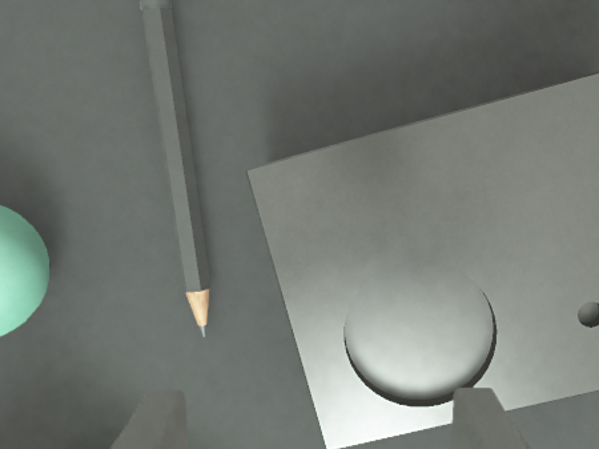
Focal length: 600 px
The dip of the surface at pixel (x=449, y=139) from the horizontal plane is 0 deg.
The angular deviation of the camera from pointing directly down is 9 deg.
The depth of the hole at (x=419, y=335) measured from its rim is 4 mm.
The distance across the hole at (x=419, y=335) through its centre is 38 mm.
